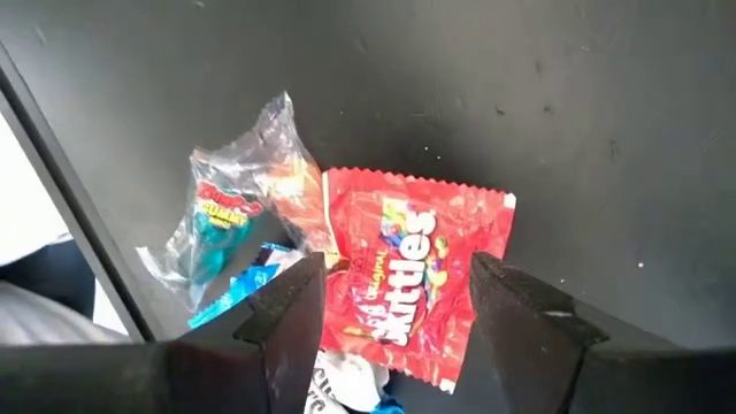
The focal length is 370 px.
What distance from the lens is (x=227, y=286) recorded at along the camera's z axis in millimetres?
164

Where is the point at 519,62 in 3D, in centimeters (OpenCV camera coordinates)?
(5.4, -5.1, 13.3)

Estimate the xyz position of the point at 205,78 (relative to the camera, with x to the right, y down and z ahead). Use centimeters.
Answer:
(-6.6, -5.1, 15.1)

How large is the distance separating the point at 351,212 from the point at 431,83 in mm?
57

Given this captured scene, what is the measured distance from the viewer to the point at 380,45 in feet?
0.46

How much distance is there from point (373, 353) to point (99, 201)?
0.462ft

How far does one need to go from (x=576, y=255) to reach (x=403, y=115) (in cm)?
8.6

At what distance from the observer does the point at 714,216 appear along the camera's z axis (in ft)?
0.43

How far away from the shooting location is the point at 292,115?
0.14 meters

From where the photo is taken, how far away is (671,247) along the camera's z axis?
137 millimetres

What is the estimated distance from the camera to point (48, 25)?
15.8 centimetres

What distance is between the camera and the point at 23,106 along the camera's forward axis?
0.17m

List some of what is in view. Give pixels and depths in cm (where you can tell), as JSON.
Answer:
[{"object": "clear-wrapped sweet", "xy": [235, 213]}, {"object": "red packet", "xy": [403, 270], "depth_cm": 13.2}]

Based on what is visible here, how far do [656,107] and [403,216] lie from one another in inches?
3.78

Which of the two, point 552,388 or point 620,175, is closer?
point 552,388

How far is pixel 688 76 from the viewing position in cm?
12.6

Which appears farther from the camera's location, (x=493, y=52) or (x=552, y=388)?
(x=493, y=52)
